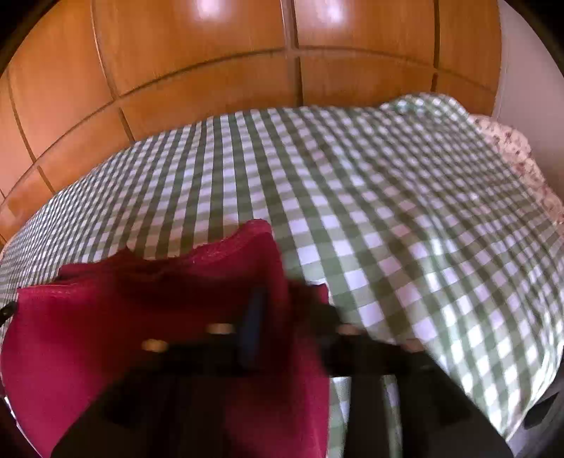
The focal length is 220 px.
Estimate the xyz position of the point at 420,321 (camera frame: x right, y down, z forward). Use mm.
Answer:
(92, 56, 115)

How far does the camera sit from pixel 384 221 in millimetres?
190

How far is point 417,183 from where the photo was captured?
237 millimetres

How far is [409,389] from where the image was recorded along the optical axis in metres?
0.046

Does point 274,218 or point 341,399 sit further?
point 274,218

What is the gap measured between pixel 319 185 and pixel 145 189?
0.798ft

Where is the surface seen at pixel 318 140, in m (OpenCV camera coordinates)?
(0.055, -0.144, 0.296)

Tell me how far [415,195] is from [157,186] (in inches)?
13.18

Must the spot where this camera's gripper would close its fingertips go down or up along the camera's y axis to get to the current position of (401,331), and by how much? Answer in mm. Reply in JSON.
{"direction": "down", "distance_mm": 25}

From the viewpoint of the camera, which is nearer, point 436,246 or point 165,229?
point 436,246

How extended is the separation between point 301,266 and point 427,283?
99 millimetres

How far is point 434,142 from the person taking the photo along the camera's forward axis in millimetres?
298

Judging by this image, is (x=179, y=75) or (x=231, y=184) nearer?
(x=231, y=184)

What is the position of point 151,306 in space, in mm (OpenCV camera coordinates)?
(-98, 52, 137)

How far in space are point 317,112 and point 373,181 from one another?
0.204m

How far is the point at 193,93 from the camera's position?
0.367 metres

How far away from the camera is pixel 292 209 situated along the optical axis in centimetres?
20.8

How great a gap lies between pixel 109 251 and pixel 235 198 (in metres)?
0.169

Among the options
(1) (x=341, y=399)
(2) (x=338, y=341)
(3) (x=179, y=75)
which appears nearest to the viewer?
(2) (x=338, y=341)

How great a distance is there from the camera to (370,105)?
44.6 centimetres

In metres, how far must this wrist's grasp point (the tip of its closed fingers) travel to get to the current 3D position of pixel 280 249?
0.055

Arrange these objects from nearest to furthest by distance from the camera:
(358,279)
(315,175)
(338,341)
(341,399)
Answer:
1. (338,341)
2. (341,399)
3. (358,279)
4. (315,175)

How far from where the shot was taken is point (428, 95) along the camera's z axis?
335 millimetres

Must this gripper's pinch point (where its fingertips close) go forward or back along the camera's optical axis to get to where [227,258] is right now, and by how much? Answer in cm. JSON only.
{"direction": "forward", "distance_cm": 2.7}

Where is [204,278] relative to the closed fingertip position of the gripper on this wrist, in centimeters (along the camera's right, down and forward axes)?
(-5.8, -0.6, 2.4)

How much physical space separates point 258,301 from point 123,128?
0.549 m

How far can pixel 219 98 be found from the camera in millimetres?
390
